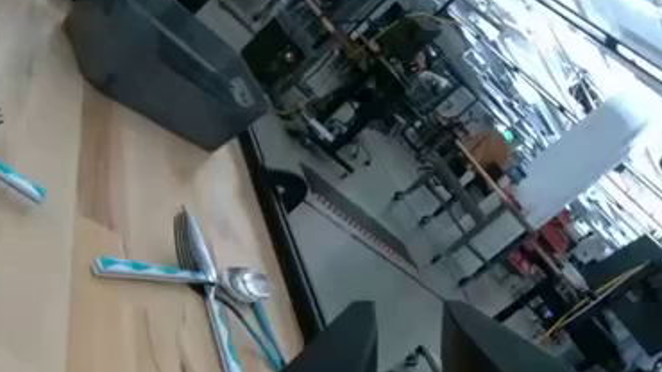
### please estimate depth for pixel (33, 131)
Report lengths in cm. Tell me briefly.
Looking through the camera, pixel (33, 131) is about 42.3 cm away.

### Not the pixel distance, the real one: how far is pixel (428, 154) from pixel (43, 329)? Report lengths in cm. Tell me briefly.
The segment joining pixel (428, 154) and pixel (43, 329) has a length of 431.9 cm.

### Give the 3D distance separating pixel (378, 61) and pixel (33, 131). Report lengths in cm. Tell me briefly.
Pixel (378, 61) and pixel (33, 131) sit about 409.8 cm from each other.

